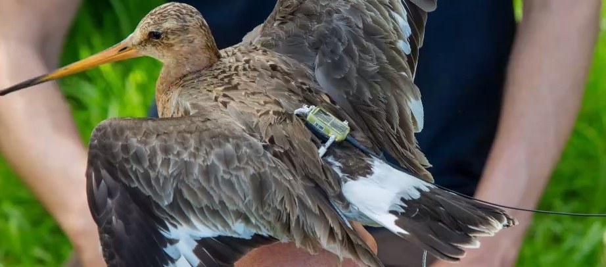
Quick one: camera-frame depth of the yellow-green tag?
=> 72.7 centimeters
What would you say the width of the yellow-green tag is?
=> 1.2 centimeters
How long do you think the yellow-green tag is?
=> 2.6 centimeters
